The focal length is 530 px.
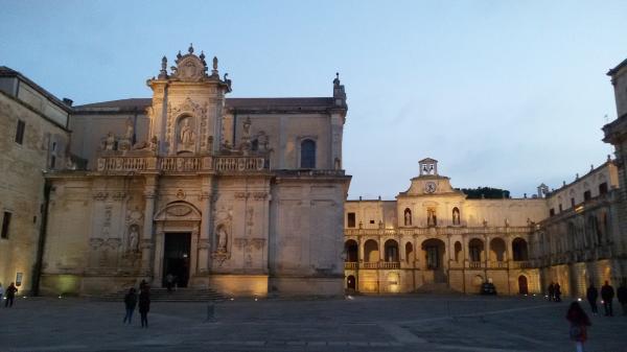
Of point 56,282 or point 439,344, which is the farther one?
point 56,282

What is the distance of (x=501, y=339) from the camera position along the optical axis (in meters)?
15.1

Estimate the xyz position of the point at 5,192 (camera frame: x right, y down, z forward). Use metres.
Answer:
(-19.62, 1.07, 34.09)

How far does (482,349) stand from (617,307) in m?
21.0

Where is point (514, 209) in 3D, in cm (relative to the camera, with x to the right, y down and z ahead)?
(2553, 424, 6788)

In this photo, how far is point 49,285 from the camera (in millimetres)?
37219

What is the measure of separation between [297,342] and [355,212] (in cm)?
5553

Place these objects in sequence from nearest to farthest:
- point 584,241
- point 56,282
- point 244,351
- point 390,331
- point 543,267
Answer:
point 244,351 → point 390,331 → point 56,282 → point 584,241 → point 543,267

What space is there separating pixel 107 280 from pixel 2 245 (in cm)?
671

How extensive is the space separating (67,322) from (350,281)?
161 ft

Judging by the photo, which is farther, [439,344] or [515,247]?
[515,247]

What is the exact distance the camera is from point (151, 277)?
1379 inches

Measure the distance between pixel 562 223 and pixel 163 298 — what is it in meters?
41.1

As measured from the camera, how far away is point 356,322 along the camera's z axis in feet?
65.6

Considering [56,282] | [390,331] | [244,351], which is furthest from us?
[56,282]

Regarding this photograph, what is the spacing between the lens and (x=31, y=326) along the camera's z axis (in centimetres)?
1788

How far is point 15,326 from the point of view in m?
17.8

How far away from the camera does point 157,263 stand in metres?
35.7

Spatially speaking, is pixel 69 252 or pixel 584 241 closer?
pixel 69 252

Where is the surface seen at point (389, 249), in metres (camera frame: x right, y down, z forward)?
(9.69, 9.35, 68.38)

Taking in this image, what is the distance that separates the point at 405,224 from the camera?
67.2m

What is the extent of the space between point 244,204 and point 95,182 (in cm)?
1065

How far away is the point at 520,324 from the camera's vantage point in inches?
803
